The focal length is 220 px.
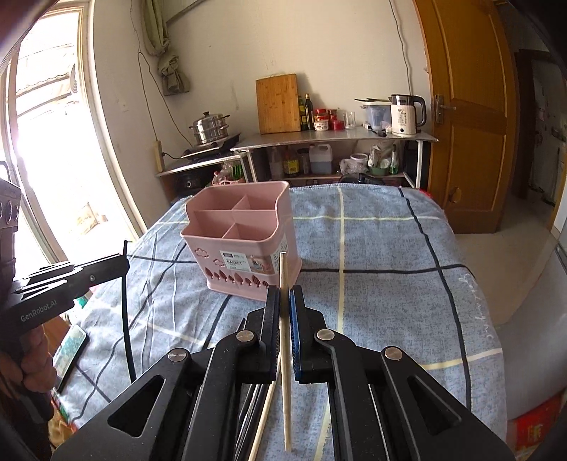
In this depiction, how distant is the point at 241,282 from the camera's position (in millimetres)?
311

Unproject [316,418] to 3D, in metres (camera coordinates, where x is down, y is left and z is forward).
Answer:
(0.182, -0.035, 0.163)

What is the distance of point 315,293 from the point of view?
30.3 centimetres

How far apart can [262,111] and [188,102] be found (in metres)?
0.685

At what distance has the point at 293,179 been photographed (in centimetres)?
156.5

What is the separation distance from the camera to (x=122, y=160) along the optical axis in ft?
3.533

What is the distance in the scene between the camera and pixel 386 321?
23.7 cm

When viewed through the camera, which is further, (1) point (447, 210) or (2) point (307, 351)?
(1) point (447, 210)

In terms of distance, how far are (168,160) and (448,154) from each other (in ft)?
6.501

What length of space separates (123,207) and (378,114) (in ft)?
5.887

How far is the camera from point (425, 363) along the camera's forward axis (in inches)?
6.99

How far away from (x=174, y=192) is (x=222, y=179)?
0.503m

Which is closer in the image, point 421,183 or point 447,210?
point 421,183

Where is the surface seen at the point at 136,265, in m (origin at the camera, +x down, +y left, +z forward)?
(0.066, 0.349, 0.435)

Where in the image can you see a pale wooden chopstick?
(284, 319)

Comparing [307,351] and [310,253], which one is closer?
[307,351]

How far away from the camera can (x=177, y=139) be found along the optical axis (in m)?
1.509

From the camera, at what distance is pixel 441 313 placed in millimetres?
218
